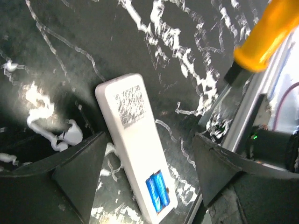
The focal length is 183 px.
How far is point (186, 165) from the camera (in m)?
0.23
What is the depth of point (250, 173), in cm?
6.8
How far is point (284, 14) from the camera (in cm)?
7.5
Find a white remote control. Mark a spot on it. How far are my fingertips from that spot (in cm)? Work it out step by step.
Where the fingertips would meet: pixel (147, 137), depth ≈ 14.9 cm
White remote control: pixel (136, 140), depth ≈ 15.1 cm
Ahead = object depth - fingertip depth = 15.1 - 14.9 = 0.2 cm
Right of the fingertips ≈ -1.0 cm
Down from the fingertips ≈ 0.3 cm
Total distance = sqrt(ahead^2 + right^2 + down^2) = sqrt(0.2^2 + (-1.0)^2 + 0.3^2) = 1.1 cm
